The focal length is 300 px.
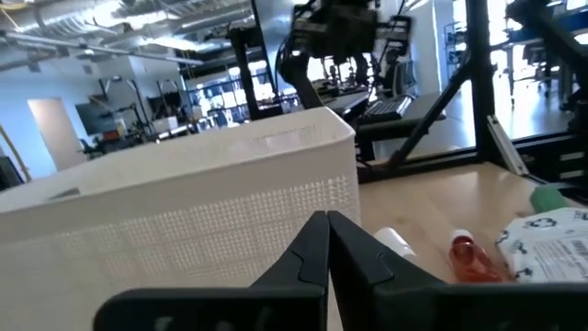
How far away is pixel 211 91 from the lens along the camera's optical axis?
4.974 m

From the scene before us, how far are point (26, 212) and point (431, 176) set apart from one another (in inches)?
26.72

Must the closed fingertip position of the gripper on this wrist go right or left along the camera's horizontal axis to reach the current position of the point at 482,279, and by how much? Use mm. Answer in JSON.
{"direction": "right", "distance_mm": 192}

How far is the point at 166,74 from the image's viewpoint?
199.14 inches

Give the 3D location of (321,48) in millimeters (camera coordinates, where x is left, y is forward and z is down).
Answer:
(-37, 440, -178)

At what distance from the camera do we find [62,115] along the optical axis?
4639 millimetres

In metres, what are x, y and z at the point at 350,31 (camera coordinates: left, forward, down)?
(-0.076, 0.413, -0.191)

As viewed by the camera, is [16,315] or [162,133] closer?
[16,315]

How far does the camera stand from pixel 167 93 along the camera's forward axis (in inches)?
191.26

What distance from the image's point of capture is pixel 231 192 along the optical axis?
20.5cm

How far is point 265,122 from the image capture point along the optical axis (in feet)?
1.496

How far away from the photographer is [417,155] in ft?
2.495

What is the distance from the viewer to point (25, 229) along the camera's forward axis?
0.686ft

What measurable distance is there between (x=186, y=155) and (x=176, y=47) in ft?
17.207

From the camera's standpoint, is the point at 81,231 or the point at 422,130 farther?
the point at 422,130

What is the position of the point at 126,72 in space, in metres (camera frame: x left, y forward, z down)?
(2.834, 4.912, -1.601)

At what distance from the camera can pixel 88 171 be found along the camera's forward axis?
1.379 feet

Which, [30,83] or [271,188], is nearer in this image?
[271,188]

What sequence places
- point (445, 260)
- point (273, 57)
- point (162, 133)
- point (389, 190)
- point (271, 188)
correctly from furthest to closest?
point (162, 133) → point (273, 57) → point (389, 190) → point (445, 260) → point (271, 188)

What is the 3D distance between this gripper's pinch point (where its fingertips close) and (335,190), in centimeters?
9.9

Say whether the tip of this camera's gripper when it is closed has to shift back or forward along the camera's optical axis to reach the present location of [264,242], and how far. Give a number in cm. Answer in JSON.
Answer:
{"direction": "forward", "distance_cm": 10.9}

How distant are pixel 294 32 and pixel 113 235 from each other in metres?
0.362

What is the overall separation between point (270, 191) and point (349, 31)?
307 mm

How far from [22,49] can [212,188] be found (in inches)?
233.61

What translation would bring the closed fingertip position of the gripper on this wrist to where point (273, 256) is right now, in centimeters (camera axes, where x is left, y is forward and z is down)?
(2.7, 11.3, 4.7)

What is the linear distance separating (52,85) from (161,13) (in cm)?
204.0

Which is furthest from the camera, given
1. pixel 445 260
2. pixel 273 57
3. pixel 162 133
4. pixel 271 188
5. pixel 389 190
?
pixel 162 133
